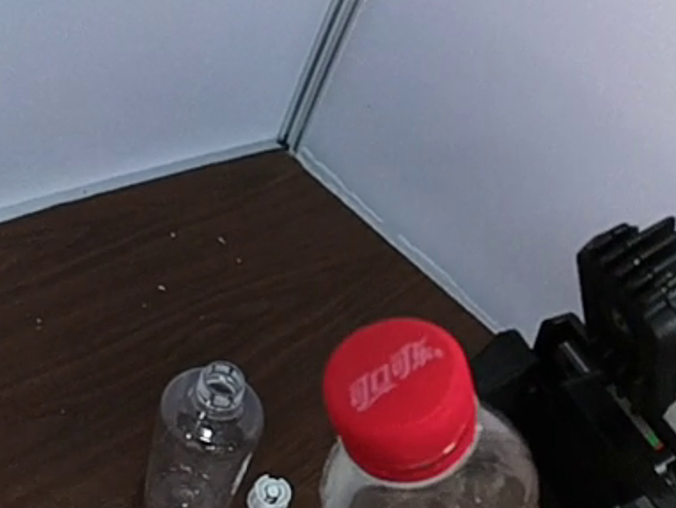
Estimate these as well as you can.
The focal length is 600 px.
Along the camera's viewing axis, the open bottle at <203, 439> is 34.9 centimeters out.
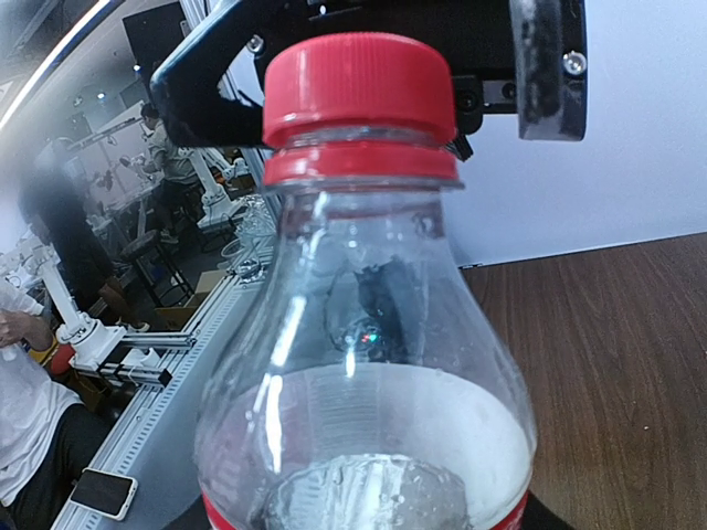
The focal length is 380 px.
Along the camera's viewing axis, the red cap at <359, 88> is 5.2 centimeters out.
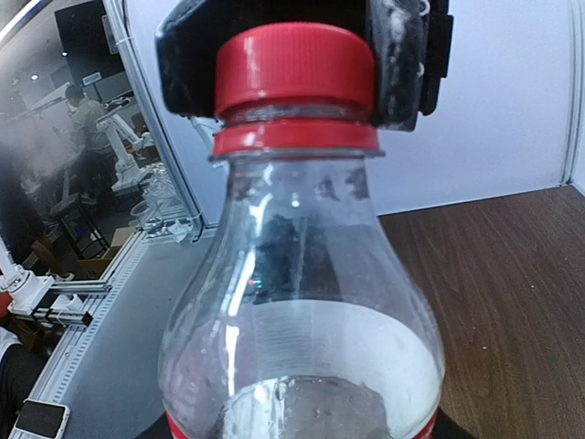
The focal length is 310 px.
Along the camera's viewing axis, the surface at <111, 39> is 59.4 centimeters out.
